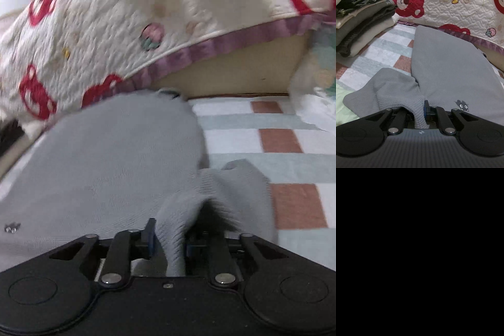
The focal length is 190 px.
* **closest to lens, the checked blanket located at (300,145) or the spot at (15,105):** The checked blanket located at (300,145)
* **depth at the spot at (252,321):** 3.5 centimeters
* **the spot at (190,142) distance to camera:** 28.0 centimeters
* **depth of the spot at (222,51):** 35.8 centimeters
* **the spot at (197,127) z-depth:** 33.0 centimeters
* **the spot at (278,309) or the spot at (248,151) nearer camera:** The spot at (278,309)
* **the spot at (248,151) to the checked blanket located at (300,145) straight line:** 9.2 centimeters
